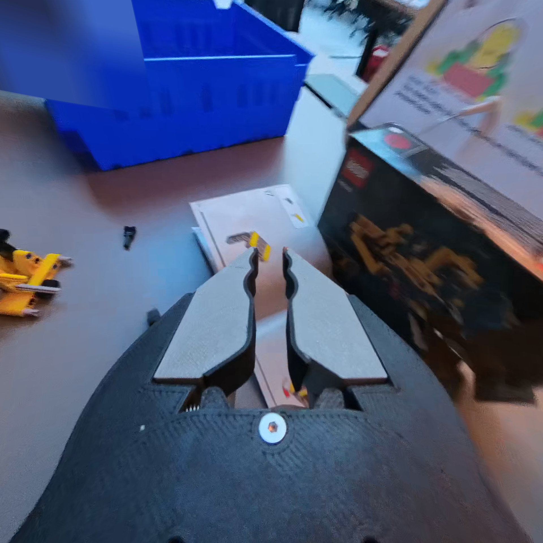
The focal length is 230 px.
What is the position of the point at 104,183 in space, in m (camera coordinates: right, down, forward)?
(-0.186, -0.098, 0.253)

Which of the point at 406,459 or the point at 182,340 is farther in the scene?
the point at 182,340

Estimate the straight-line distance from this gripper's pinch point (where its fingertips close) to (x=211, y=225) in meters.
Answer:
0.064

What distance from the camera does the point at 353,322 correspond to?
82 mm

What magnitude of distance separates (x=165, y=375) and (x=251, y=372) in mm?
27

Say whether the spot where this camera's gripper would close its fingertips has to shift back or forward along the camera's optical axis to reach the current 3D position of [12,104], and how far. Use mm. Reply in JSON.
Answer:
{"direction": "forward", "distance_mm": 146}

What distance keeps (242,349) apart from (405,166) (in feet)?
0.463

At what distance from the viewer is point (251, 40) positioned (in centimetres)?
35.4

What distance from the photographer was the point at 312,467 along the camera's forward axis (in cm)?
4.4

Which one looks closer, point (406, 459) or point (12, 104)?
point (406, 459)

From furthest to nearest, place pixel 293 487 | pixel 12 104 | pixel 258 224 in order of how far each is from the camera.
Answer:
pixel 12 104
pixel 258 224
pixel 293 487

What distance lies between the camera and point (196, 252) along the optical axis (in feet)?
0.741

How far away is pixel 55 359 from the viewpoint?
16.1 centimetres

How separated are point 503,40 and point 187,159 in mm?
312

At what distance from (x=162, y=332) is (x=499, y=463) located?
257mm

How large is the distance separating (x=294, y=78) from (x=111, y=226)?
281 millimetres

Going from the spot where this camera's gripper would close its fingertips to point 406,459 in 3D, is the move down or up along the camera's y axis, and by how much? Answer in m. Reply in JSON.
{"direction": "down", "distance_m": 0.051}

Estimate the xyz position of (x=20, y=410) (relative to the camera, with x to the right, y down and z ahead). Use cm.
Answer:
(-15.9, 8.8, 14.4)

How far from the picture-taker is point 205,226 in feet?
0.611

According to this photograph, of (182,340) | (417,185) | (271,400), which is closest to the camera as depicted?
(182,340)

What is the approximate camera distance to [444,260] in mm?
135

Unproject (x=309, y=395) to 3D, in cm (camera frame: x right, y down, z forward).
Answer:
(2.9, 9.3, 17.2)

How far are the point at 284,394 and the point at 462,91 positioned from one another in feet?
0.927

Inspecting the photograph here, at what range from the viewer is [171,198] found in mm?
258

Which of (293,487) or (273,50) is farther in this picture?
(273,50)

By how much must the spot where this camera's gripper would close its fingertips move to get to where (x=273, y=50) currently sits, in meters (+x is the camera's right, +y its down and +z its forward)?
(0.003, -0.304, 0.176)

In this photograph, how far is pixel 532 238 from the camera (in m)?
0.114
